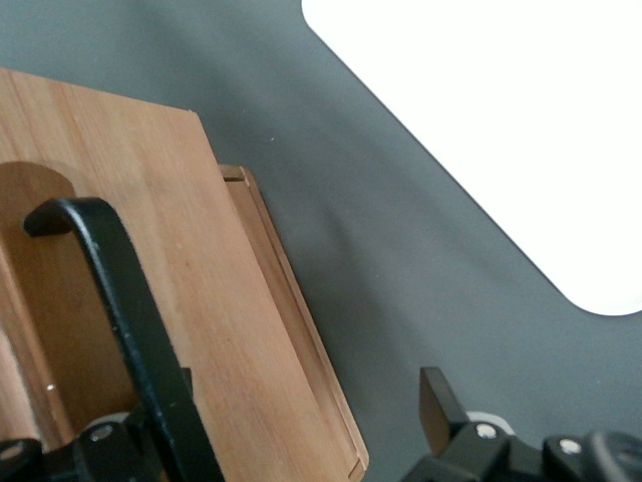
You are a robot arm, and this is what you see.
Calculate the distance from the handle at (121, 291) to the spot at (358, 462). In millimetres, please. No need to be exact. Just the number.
355

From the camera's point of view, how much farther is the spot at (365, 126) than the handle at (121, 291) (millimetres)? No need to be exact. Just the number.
238

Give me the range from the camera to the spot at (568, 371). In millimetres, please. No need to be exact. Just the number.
306

